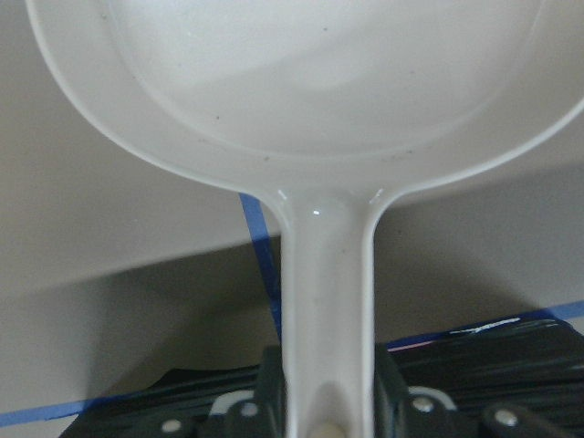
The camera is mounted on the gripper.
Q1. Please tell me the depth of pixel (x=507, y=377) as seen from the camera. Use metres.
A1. It's about 0.196 metres away.

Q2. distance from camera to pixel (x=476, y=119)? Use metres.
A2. 0.194 metres, roughly.

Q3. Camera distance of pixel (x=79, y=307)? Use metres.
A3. Roughly 0.249 metres from the viewpoint.

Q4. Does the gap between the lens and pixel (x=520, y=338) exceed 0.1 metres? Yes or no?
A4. yes

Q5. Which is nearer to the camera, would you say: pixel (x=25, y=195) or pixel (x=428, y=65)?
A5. Pixel (x=428, y=65) is in front.

